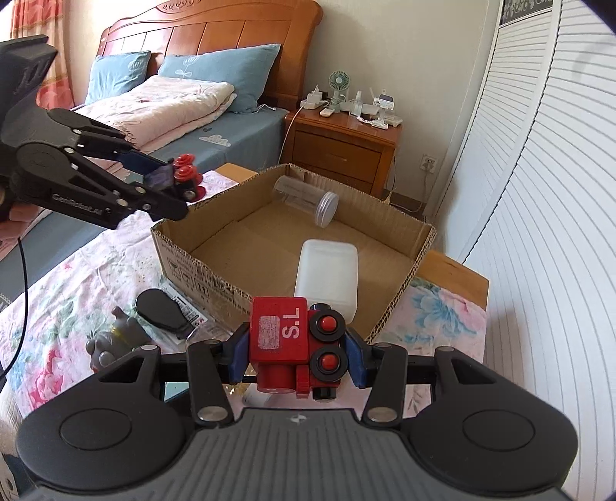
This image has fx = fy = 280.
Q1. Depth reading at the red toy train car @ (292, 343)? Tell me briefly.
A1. The red toy train car @ (292, 343) sits 125 millimetres from the camera.

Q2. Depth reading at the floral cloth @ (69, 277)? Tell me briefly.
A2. The floral cloth @ (69, 277) sits 316 millimetres from the camera.

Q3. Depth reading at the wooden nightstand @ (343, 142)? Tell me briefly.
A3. The wooden nightstand @ (343, 142) sits 1087 millimetres from the camera.

